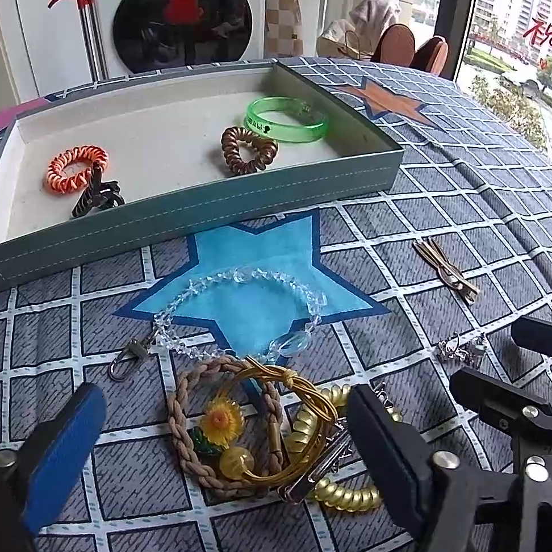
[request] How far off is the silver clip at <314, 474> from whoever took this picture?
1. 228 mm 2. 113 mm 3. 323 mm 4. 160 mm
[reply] 2
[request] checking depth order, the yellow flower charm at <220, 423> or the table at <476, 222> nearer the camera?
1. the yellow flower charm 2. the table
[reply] 1
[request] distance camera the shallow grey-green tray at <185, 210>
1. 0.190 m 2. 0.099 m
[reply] 1
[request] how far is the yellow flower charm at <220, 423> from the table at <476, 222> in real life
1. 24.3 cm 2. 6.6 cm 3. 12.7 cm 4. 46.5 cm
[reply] 1
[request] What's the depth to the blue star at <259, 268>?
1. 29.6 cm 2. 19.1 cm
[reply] 2
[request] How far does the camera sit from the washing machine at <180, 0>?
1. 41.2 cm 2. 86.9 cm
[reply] 2
